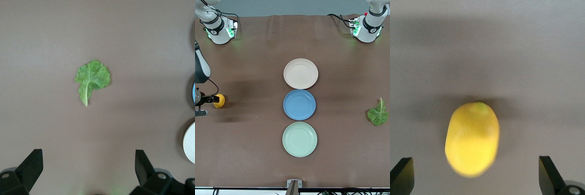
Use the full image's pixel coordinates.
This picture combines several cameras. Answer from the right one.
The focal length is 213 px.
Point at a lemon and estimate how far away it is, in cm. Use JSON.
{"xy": [472, 138], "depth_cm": 21.9}
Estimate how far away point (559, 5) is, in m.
0.231
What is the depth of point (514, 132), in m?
0.283
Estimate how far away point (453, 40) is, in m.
0.248
